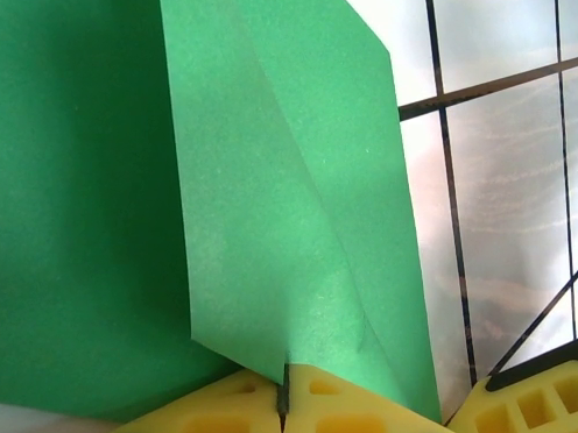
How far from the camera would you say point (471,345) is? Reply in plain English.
I'd estimate 6.2 inches.
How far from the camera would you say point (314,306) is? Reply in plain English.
I'd estimate 3.6 inches.
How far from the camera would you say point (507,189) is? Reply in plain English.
I'd estimate 6.7 inches.
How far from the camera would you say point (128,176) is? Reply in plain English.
I'd estimate 2.9 inches.
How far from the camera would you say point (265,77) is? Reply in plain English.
I'd estimate 3.2 inches.
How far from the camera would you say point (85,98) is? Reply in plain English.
I'd estimate 2.7 inches.
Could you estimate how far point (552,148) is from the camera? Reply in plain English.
The depth is 7.8 inches.
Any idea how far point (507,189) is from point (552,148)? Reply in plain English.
I'd say 1.9 inches.
